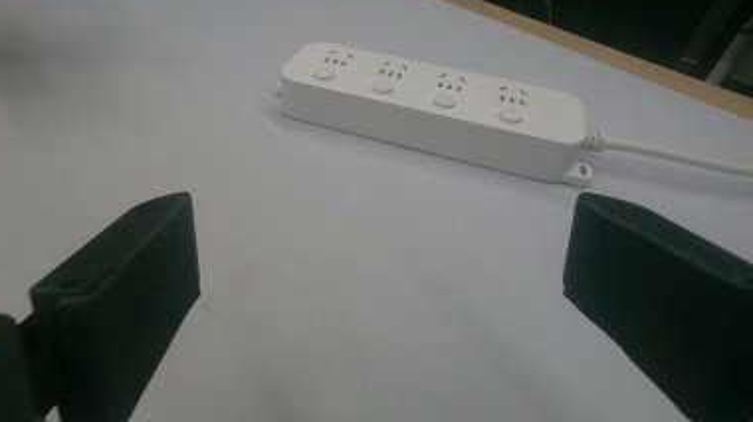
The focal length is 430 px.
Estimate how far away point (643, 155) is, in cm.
30.1
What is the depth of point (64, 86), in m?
0.33
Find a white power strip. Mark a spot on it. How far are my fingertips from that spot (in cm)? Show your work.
Where the fingertips would meet: at (366, 209), depth ≈ 11.2 cm
White power strip: at (506, 125), depth ≈ 26.2 cm
Forward = object depth - fingertip depth = 26.2 - 11.2 = 15.0 cm
Right of the fingertips ≈ 9.7 cm
Down from the fingertips ≈ -4.2 cm
Total distance = √(forward² + right² + down²) = √(15.0² + 9.7² + (-4.2)²) = 18.4 cm
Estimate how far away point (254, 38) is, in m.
0.41
